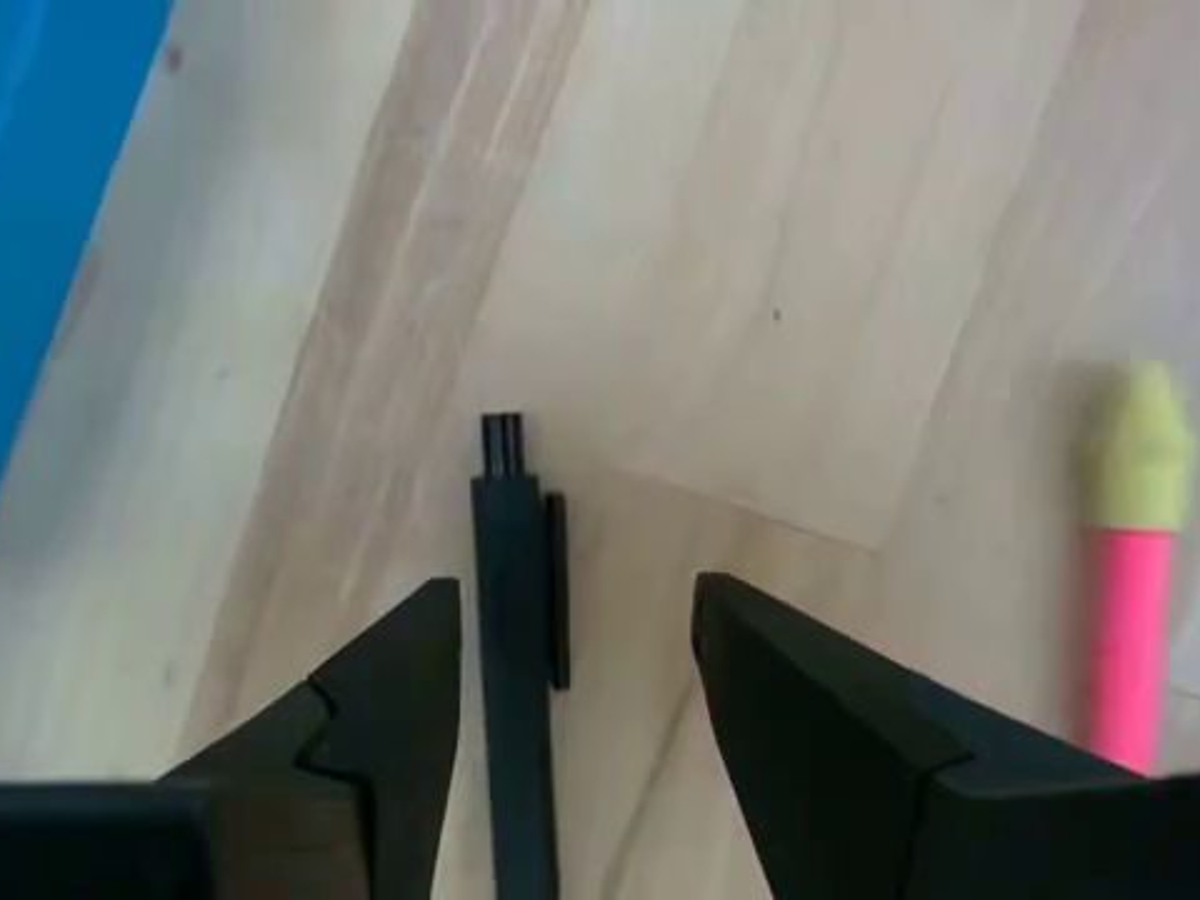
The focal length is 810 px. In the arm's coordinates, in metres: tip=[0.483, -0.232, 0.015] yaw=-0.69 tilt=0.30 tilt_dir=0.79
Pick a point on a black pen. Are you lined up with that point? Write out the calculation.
Black pen: pixel (511, 623)
Where the gripper would land: (564, 587)
Offset right in the picture ≈ -0.008 m
Offset up in the picture ≈ -0.005 m
Picture right, in the arm's axes = (cos(yaw), sin(yaw)) = (cos(-0.69), sin(-0.69)) = (0.771, -0.637)
Picture up, in the arm's axes = (-sin(yaw), cos(yaw)) = (0.637, 0.771)
Move = offset right · picture right + offset up · picture up = -0.008 · (0.771, -0.637) + (-0.005) · (0.637, 0.771) = (-0.009, 0.001) m
New position = tip + move = (0.483, -0.232) + (-0.009, 0.001) = (0.474, -0.231) m
Distance to move = √((-0.009)² + 0.001²) = 0.009 m
Lined up (within 0.02 m)? 0.009 < 0.02, so yes
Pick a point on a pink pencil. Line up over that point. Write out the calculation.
Pink pencil: pixel (1128, 588)
Where the gripper would land: (564, 587)
Offset right in the picture ≈ 0.080 m
Offset up in the picture ≈ 0.000 m
Picture right, in the arm's axes = (cos(yaw), sin(yaw)) = (cos(-0.69), sin(-0.69)) = (0.771, -0.637)
Picture up, in the arm's axes = (-sin(yaw), cos(yaw)) = (0.637, 0.771)
Move = offset right · picture right + offset up · picture up = 0.080 · (0.771, -0.637) + 0.000 · (0.637, 0.771) = (0.062, -0.051) m
New position = tip + move = (0.483, -0.232) + (0.062, -0.051) = (0.545, -0.283) m
Distance to move = √(0.062² + (-0.051)²) = 0.080 m
Lined up before the move (within 0.02 m)? 0.080 ≥ 0.02, so no
